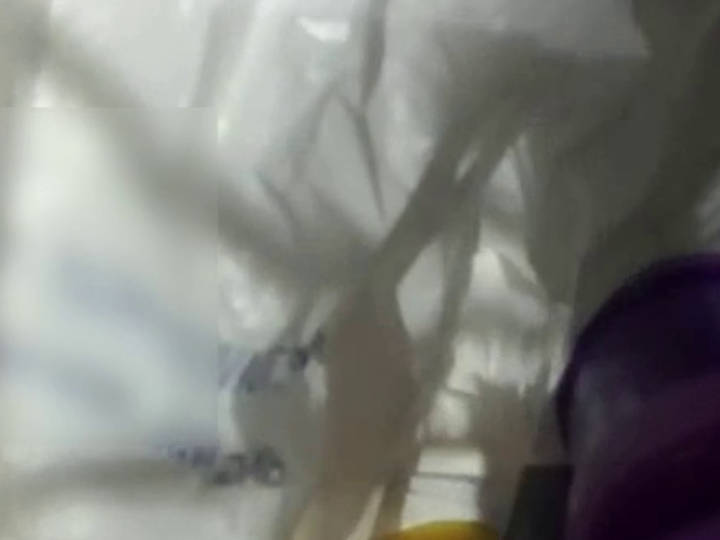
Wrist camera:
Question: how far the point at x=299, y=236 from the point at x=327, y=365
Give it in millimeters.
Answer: 18 mm

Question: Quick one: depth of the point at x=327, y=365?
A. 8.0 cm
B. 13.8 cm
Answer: B

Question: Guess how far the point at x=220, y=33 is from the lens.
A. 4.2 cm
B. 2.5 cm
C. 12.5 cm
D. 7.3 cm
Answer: C

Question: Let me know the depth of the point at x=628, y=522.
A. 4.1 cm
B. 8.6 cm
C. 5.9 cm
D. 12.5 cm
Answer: D

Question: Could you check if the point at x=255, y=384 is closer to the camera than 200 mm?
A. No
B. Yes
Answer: B

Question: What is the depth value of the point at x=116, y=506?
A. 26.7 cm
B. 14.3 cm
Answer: B

